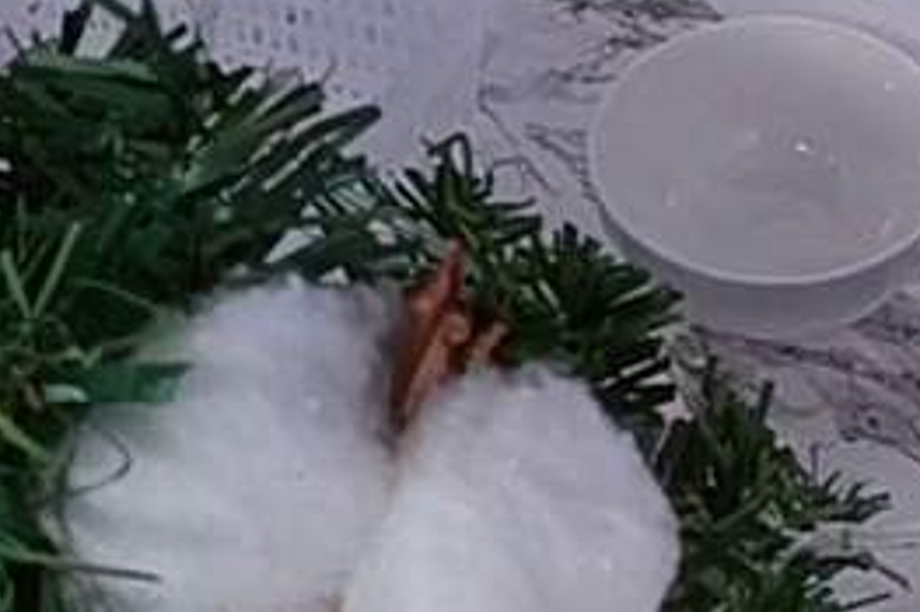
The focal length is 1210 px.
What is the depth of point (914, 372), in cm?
36.5
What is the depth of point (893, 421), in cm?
35.6
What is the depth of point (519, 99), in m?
0.502
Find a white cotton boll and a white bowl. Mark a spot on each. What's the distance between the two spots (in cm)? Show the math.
White cotton boll: at (215, 512), depth ≈ 8.0 cm
White bowl: at (774, 152), depth ≈ 40.7 cm
Gap across the image ≈ 14.4 cm
Depth gap = 40.7 - 8.0 = 32.7 cm
Total distance = √(gap across the image² + depth gap²) = √(14.4² + 32.7²) = 35.7 cm
